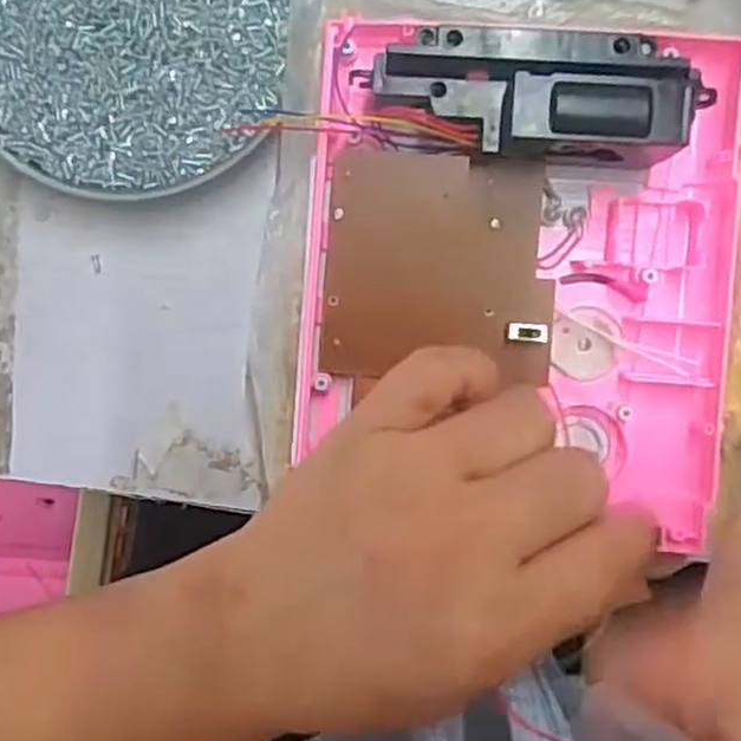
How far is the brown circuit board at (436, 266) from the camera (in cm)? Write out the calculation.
Edge pixels: (377, 148), (377, 377)
Actual size ≈ 7.4 cm
Apparent size = 377 - 148 = 229 px
Focal length ≈ 840 px
Depth = focal length · actual size / apparent size = 840 · 7.4 / 229 = 27.1 cm
